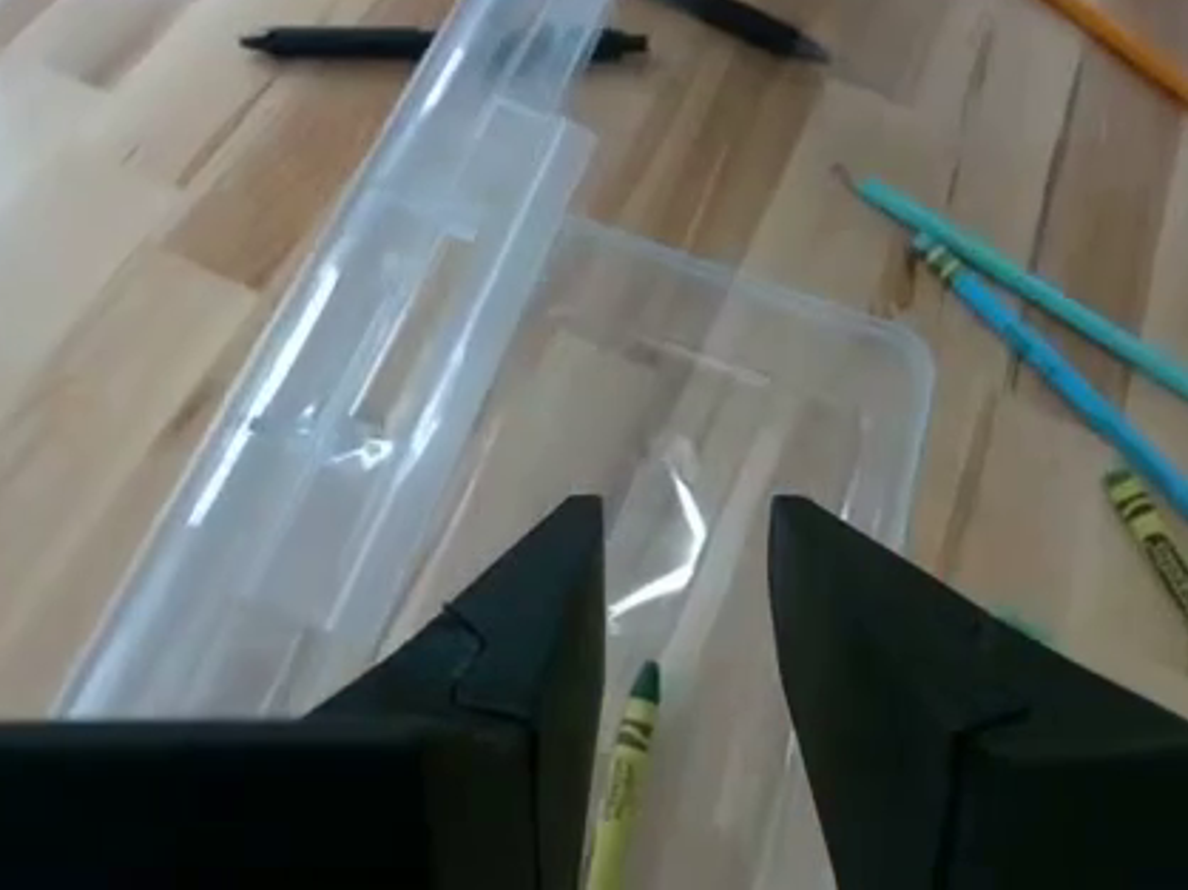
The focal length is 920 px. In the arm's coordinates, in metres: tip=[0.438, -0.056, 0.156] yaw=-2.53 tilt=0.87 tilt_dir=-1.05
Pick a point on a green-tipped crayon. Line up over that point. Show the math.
Green-tipped crayon: pixel (621, 754)
Where the gripper would land: (593, 743)
Error right in the picture ~ 0.008 m
Error up in the picture ~ -0.003 m
Picture right, in the arm's axes = (cos(yaw), sin(yaw)) = (cos(-2.53), sin(-2.53)) = (-0.819, -0.574)
Picture up, in the arm's axes = (-sin(yaw), cos(yaw)) = (0.574, -0.819)
Move = error right * picture right + error up * picture up = 0.008 * (-0.819, -0.574) + (-0.003) * (0.574, -0.819) = (-0.008, -0.002) m
Goal = tip + move = (0.438, -0.056) + (-0.008, -0.002) = (0.430, -0.058) m
Length of the move = sqrt((-0.008)**2 + (-0.002)**2) = 0.008 m
Lined up before the move (within 0.02 m)? 0.008 < 0.02, so yes
